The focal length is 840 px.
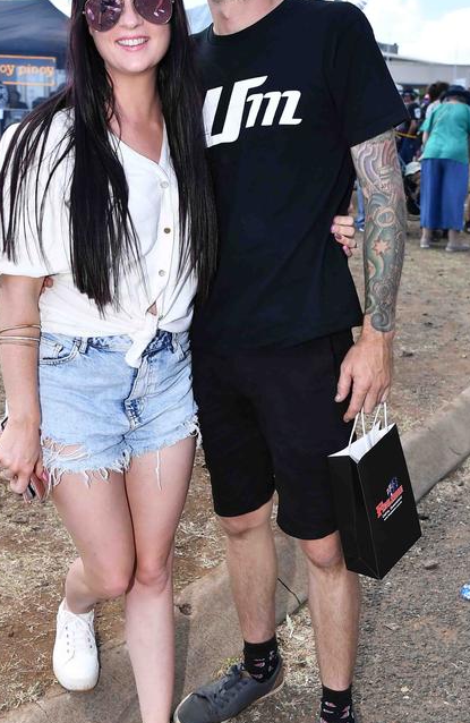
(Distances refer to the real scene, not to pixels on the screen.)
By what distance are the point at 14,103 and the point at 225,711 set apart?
1820cm

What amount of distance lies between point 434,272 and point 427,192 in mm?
1395

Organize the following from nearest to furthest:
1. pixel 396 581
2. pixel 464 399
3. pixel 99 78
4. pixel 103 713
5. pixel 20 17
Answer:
1. pixel 99 78
2. pixel 103 713
3. pixel 396 581
4. pixel 464 399
5. pixel 20 17

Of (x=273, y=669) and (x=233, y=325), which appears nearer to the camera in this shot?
(x=233, y=325)

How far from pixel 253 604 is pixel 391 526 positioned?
1.92ft

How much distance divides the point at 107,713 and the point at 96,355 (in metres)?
1.17

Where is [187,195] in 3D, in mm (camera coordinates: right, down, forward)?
(-116, -406, 2060)

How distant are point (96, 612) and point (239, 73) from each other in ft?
6.19

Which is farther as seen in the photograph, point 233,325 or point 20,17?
point 20,17

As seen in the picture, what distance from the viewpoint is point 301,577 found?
11.1 feet

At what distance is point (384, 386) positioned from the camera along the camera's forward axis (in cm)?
223

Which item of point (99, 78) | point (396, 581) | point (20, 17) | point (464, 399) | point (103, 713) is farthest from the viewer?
point (20, 17)

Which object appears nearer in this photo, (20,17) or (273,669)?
(273,669)

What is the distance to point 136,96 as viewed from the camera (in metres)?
2.04

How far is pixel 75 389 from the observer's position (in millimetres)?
2016

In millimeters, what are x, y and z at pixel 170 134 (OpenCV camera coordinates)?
(-160, -564, 2093)

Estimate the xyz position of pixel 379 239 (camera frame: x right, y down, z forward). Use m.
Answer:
(0.37, -0.31, 2.18)

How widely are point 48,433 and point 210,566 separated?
1448mm

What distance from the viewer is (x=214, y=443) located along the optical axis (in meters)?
2.41

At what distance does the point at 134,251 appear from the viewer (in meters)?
1.97

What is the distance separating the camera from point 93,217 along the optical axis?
1.89m

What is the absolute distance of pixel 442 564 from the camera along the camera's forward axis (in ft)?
11.4

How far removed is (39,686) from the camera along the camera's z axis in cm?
255
